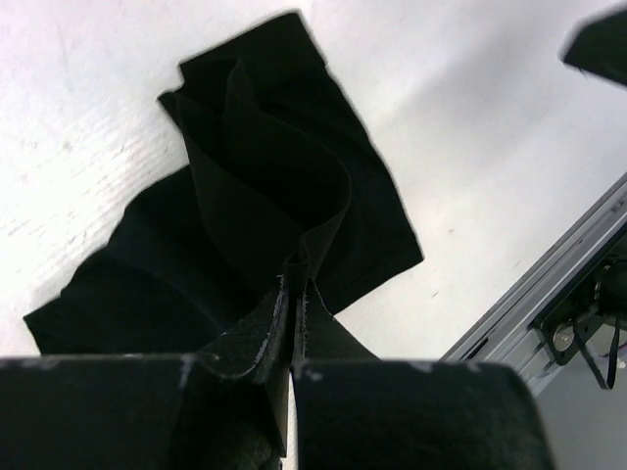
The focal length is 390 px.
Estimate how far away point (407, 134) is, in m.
0.306
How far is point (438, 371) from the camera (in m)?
0.032
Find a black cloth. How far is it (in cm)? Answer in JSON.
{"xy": [190, 257], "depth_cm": 23.5}
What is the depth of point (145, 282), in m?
0.229
